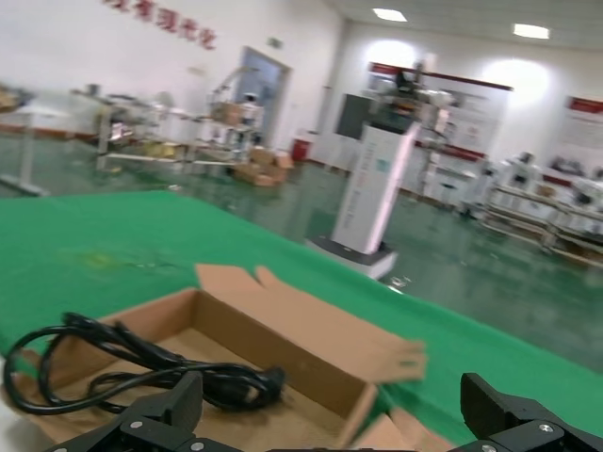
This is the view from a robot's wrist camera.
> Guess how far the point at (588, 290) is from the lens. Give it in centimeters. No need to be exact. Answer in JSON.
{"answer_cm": 400}
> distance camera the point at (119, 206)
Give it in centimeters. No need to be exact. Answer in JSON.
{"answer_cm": 80}
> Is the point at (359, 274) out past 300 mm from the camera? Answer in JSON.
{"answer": true}
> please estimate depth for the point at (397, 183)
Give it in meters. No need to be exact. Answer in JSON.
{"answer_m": 2.51}
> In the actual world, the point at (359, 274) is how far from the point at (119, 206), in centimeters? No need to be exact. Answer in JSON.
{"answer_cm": 54}
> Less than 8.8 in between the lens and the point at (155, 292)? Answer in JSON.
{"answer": false}
